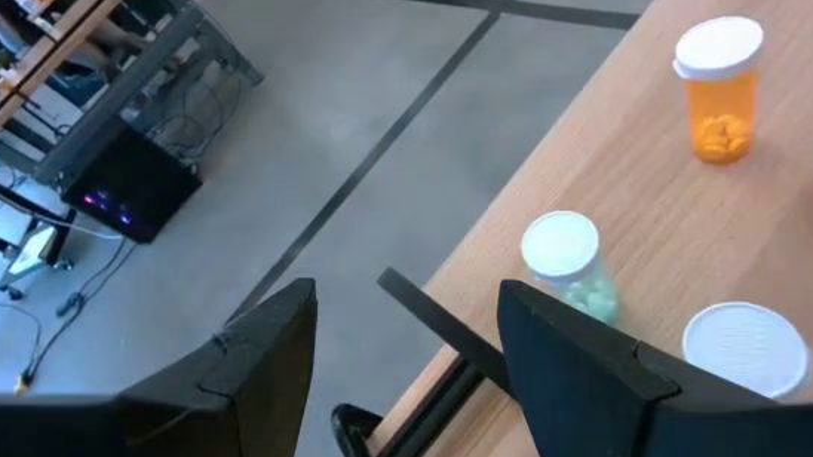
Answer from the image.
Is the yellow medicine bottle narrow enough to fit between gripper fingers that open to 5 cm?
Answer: Yes
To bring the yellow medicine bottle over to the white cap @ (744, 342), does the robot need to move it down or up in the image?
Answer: Down
